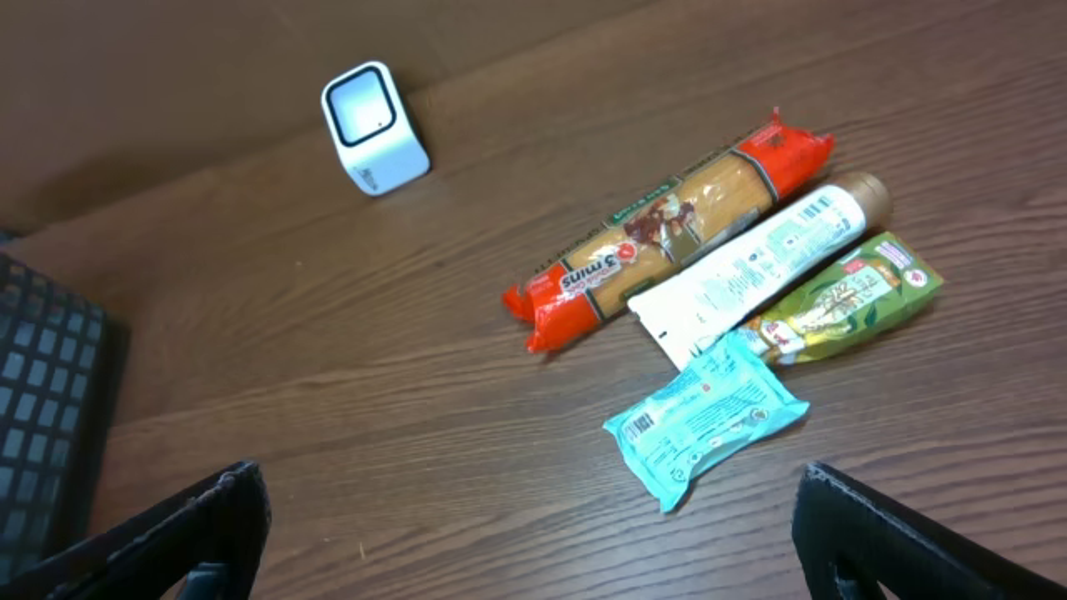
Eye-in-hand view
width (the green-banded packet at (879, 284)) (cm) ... 5.7
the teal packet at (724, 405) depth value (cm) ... 39.4
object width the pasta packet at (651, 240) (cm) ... 7.2
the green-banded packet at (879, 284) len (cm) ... 12.8
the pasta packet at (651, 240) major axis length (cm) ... 28.5
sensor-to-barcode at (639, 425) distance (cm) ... 41.1
